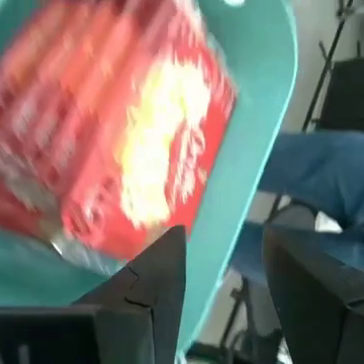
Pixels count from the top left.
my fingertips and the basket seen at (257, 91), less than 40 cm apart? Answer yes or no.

Yes

